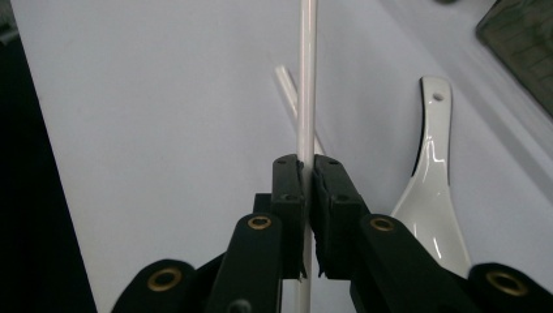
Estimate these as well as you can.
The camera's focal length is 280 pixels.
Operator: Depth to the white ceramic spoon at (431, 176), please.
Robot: about 149 millimeters
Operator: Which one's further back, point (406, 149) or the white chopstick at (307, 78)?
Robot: point (406, 149)
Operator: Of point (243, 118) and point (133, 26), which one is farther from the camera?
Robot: point (133, 26)
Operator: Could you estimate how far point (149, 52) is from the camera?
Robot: about 195 millimeters
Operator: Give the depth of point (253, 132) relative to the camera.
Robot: about 170 millimeters
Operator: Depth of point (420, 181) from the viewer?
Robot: about 149 millimeters
